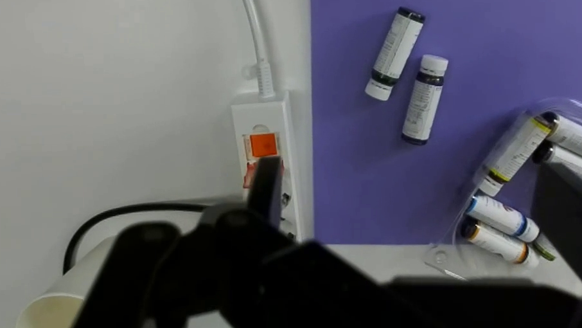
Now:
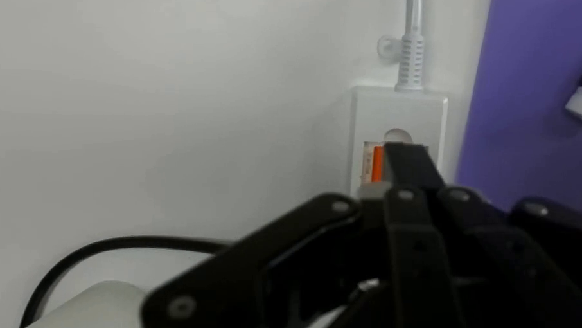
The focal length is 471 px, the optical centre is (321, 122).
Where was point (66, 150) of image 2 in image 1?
[64, 161]
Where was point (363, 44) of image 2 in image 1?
[237, 68]
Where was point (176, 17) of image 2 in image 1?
[114, 68]
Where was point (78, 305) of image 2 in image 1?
[96, 253]
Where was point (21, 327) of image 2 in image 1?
[64, 272]
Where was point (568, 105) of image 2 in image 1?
[366, 90]
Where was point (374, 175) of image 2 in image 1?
[253, 152]
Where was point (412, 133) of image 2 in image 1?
[268, 126]
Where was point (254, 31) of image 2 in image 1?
[166, 70]
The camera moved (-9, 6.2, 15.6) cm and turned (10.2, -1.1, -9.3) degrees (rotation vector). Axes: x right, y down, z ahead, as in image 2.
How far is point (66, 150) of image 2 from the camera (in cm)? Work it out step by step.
In image 1: (64, 161)
Lens distortion: small
With the camera's turn undone = (64, 161) rotated by (-10.2, 1.1, 9.3) degrees = (60, 204)
Shift in y = 204 - 150 = 54 px
Pixels from centre = 204 - 122 = 82 px
Depth = (focal length * move down - pixels from centre * move ahead) / shift = (471 * 6.2 - 82 * 15.6) / 54 = (2920.2 - 1279.2) / 54 = 1641 / 54 = 30.4 cm
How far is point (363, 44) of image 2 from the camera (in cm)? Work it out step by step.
In image 1: (237, 68)
Lens distortion: small
With the camera's turn undone = (237, 68) rotated by (-10.2, 1.1, 9.3) degrees = (250, 140)
Shift in x = 250 - 363 = -113 px
Pixels from centre = 250 - 321 = -71 px
Depth = (focal length * move right - pixels from centre * move ahead) / shift = (471 * (-9) - (-71) * 15.6) / (-113) = (-4239 - (-1107.6)) / (-113) = -3131.4 / (-113) = 27.7 cm
